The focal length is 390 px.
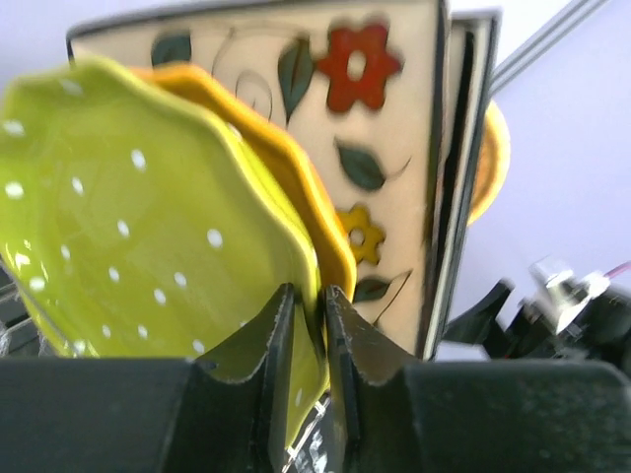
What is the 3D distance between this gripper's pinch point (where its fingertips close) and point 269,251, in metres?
0.022

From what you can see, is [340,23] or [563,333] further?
[563,333]

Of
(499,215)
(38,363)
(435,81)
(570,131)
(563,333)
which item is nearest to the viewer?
(38,363)

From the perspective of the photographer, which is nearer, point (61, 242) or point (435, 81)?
point (435, 81)

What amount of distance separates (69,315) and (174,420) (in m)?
0.206

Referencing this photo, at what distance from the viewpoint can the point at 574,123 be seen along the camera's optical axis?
0.693m

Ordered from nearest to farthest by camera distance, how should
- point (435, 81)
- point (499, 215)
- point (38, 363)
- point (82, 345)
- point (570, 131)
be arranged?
point (38, 363)
point (435, 81)
point (82, 345)
point (570, 131)
point (499, 215)

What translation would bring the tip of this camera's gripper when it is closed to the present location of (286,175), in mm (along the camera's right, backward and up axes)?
(-10, -1, 44)

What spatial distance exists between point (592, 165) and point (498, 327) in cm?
40.4

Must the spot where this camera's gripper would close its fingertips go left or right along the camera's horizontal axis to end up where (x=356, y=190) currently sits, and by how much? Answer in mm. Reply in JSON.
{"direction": "right", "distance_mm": 22}

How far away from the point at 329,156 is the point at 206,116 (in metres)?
0.071

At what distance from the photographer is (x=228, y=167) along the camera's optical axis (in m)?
0.144

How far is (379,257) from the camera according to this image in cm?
19.6

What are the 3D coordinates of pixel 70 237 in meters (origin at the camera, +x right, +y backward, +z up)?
(-0.119, -0.184, 0.001)

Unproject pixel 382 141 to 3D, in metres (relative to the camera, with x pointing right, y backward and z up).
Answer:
(0.030, -0.177, 0.045)

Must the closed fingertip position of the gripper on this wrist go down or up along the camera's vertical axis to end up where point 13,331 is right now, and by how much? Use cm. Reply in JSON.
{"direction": "down", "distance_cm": 9.5}

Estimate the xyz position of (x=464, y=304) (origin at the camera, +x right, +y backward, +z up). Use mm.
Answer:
(334, -865, -147)

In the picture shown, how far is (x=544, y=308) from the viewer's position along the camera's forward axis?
0.436 metres

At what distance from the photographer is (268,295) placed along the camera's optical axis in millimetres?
157

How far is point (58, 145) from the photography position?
0.172 m

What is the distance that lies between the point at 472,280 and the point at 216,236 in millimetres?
798

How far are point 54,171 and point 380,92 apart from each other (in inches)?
6.03

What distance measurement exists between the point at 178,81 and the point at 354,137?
81 mm

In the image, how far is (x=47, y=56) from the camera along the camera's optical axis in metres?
0.354

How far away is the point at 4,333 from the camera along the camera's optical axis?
467 mm

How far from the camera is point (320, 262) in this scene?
0.513 ft

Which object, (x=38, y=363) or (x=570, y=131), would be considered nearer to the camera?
(x=38, y=363)
